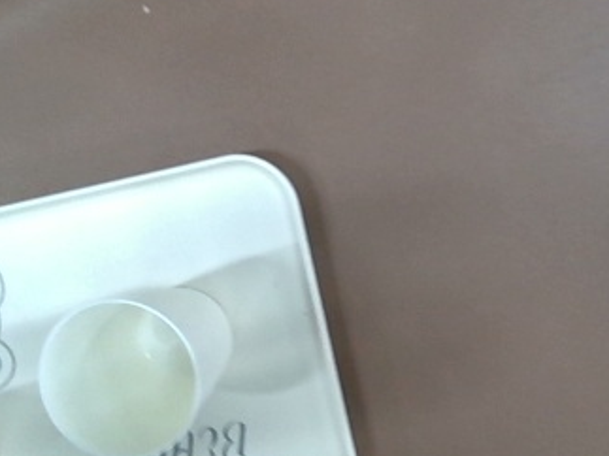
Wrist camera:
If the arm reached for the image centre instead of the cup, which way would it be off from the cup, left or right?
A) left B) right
B
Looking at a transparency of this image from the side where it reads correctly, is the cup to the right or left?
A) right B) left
B
